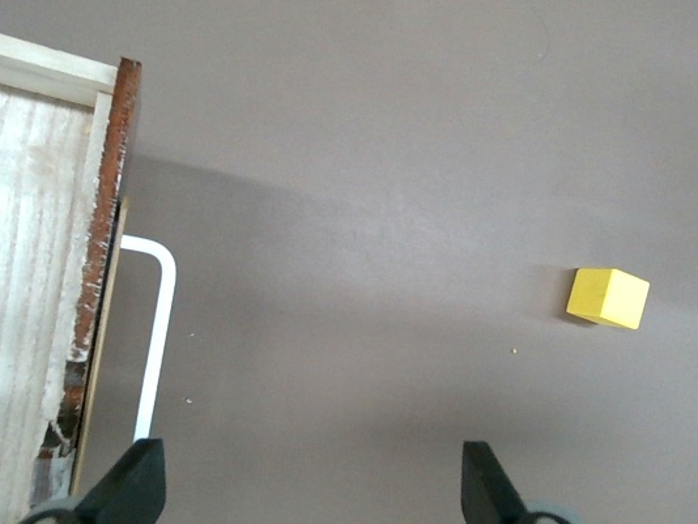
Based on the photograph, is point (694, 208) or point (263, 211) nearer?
point (263, 211)

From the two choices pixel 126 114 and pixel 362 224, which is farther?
pixel 362 224

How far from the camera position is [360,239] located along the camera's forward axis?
0.46 meters

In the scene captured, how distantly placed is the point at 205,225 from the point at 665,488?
0.59 metres

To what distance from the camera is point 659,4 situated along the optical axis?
1.880ft

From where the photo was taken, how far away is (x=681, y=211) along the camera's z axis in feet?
1.92

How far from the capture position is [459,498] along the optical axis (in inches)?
19.35

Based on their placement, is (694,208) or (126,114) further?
(694,208)

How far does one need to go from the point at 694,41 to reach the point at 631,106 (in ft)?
0.41

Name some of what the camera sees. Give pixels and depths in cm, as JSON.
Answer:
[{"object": "handle", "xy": [157, 337], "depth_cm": 40.7}, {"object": "yellow block", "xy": [608, 297], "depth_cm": 49.7}, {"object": "drawer", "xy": [1, 284], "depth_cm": 27.2}]

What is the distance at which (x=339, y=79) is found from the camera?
454 millimetres

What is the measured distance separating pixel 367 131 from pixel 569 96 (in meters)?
0.23

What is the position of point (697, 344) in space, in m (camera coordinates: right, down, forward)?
(0.410, 0.097, 0.592)

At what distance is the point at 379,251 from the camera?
1.528 ft

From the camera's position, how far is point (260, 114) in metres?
0.43

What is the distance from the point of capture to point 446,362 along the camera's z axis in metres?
0.49

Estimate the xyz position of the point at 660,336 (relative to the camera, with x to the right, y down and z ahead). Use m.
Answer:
(0.356, 0.085, 0.574)

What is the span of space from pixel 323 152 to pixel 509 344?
26.4 centimetres
